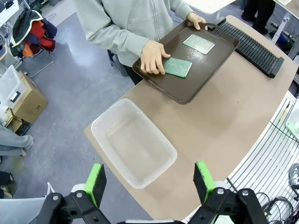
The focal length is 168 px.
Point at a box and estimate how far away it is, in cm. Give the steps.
Location: (96, 128)
Edge pixels: (110, 161), (154, 124)
Size in pixels = √((154 − 110)² + (161 − 124)²) = 57 px
Physical size ≈ 21.5 cm
Distance = focal length × physical size / size in pixels = 168 × 21.5 / 57 = 63.4 cm
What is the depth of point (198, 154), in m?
0.662
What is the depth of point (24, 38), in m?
1.472
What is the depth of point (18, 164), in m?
1.623
